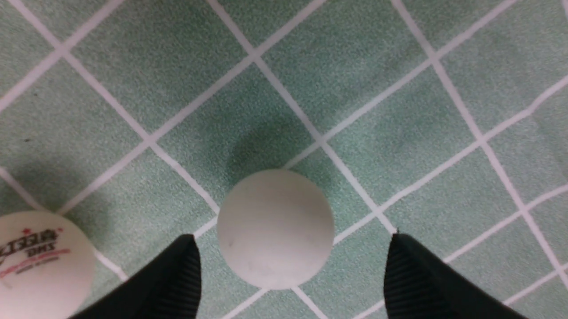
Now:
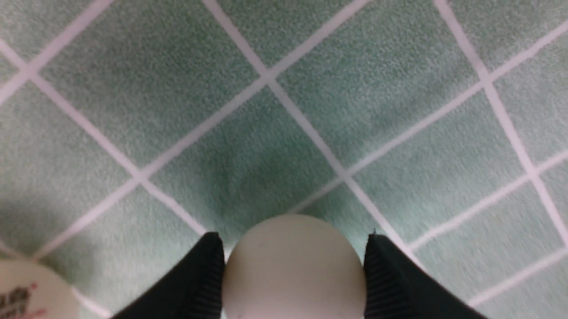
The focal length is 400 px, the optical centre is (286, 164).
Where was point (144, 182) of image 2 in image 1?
[153, 145]
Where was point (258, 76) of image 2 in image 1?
[246, 54]
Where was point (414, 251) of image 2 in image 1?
[384, 212]
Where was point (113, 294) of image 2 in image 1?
[123, 248]
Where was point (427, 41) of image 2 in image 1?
[383, 26]
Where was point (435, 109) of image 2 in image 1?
[394, 83]
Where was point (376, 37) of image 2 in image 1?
[341, 23]
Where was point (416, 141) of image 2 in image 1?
[380, 110]
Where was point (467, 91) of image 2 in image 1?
[419, 67]
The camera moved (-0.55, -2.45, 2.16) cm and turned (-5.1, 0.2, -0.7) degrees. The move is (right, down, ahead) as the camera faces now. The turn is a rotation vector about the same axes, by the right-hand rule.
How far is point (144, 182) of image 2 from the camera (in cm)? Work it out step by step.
Same point in image 1: (153, 145)
Lens distortion: small
With the camera's turn undone = (153, 145) rotated by (5.1, -0.2, 0.7) degrees = (151, 107)
Parallax in y = 107 − 182 = -75 px
Pixels from centre = 107 − 164 = -57 px
Depth = (focal length × move down − pixels from centre × move ahead) / parallax = (400 × (-2.45) − (-57) × 2.16) / (-75) = (-980 − (-123.12)) / (-75) = -856.88 / (-75) = 11.4 cm
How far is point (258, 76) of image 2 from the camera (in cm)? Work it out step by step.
Same point in image 1: (246, 54)
Lens distortion: small
With the camera's turn undone = (246, 54) rotated by (5.1, -0.2, 0.7) degrees = (245, 14)
Parallax in y = 14 − 76 = -62 px
Pixels from centre = 14 − 164 = -150 px
Depth = (focal length × move down − pixels from centre × move ahead) / parallax = (400 × (-2.45) − (-150) × 2.16) / (-62) = (-980 − (-324)) / (-62) = -656 / (-62) = 10.6 cm
